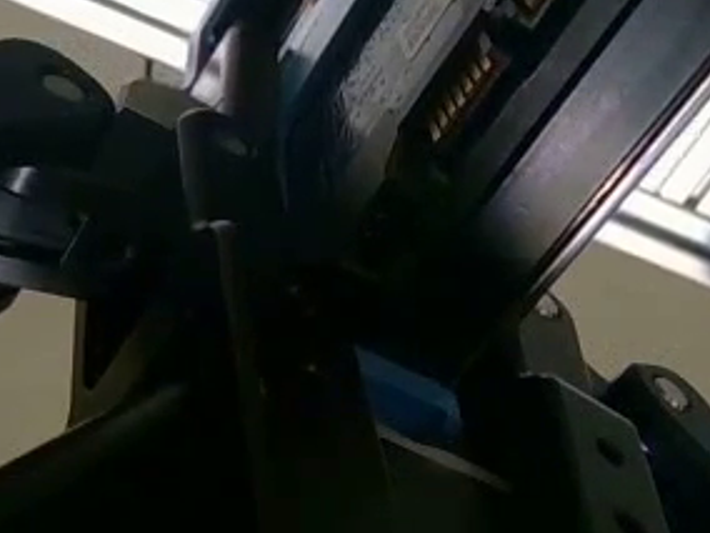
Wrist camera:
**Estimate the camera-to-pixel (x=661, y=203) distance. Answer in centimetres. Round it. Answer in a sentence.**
I'd estimate 52cm.

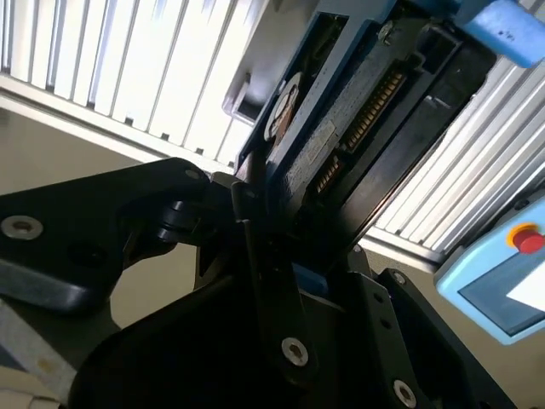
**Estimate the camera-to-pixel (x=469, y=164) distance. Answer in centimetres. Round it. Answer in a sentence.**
I'd estimate 40cm.

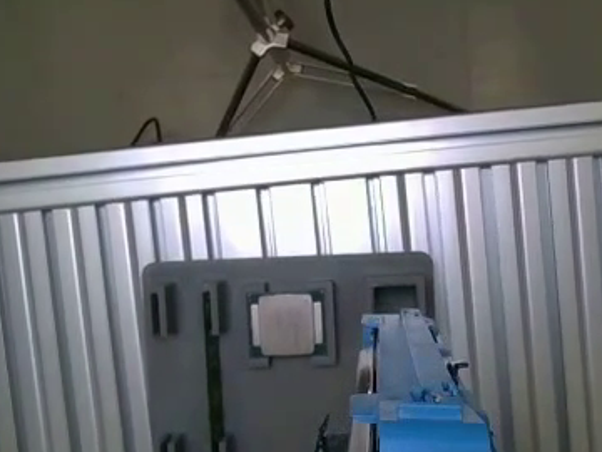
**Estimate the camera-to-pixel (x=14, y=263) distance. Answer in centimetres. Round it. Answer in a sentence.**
I'd estimate 49cm.

